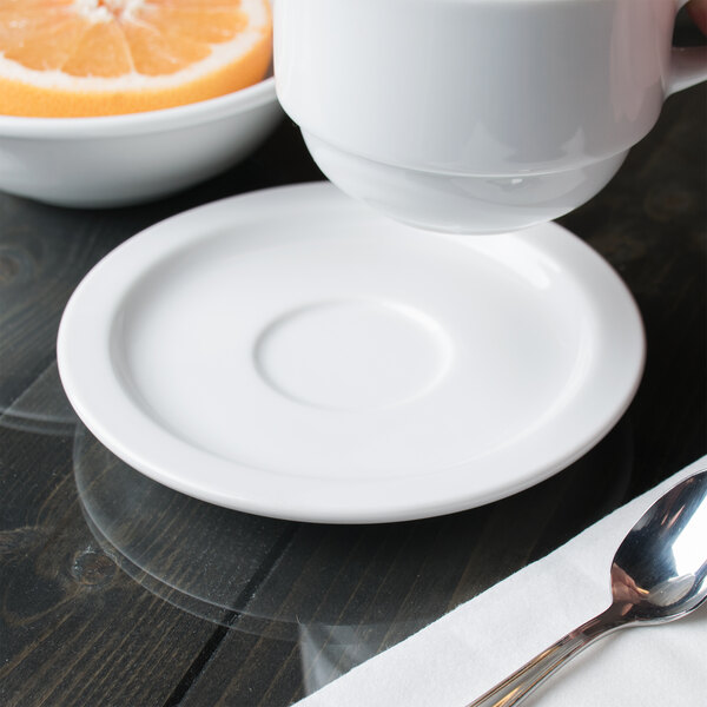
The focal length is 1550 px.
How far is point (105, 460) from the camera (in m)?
0.364
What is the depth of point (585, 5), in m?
0.321
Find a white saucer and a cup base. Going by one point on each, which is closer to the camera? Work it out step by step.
White saucer: pixel (345, 358), depth ~ 38.6 cm
Cup base: pixel (461, 192), depth ~ 34.8 cm
Depths: 34.8 < 38.6
Answer: cup base
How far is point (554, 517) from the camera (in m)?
0.352
